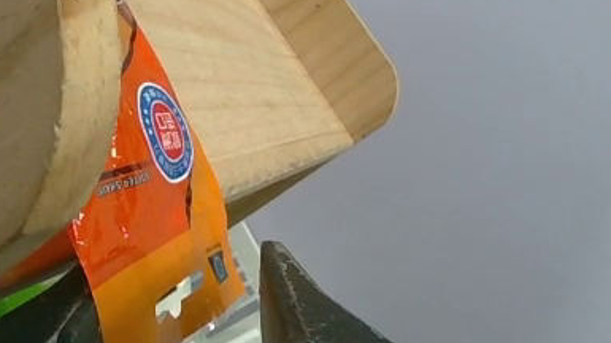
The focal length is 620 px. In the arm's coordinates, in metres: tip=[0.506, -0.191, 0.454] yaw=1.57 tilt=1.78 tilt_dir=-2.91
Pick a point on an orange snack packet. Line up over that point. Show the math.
Orange snack packet: pixel (164, 191)
Where the gripper would land: (195, 250)
Gap right in the image ≈ -0.017 m
Gap up in the image ≈ 0.000 m
Image right, in the arm's axes = (cos(yaw), sin(yaw)) = (cos(1.57), sin(1.57)) = (0.001, 1.000)
Image up, in the arm's axes = (-sin(yaw), cos(yaw)) = (-1.000, 0.001)
Move = gap right · image right + gap up · image up = -0.017 · (0.001, 1.000) + 0.000 · (-1.000, 0.001) = (0.000, -0.017) m
New position = tip + move = (0.506, -0.191) + (0.000, -0.017) = (0.506, -0.208) m
Distance to move = √(0.000² + (-0.017)²) = 0.017 m
Lined up already (within 0.02 m)? 0.017 < 0.02, so yes
